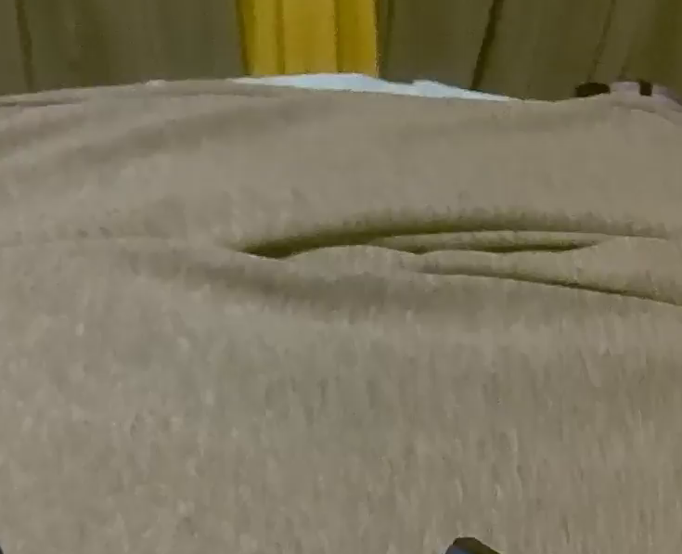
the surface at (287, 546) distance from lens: 21 centimetres.
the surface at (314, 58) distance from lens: 117 centimetres.
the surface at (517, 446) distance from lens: 25 centimetres.
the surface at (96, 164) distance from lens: 39 centimetres.
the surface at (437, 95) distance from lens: 59 centimetres.
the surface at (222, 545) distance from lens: 20 centimetres.
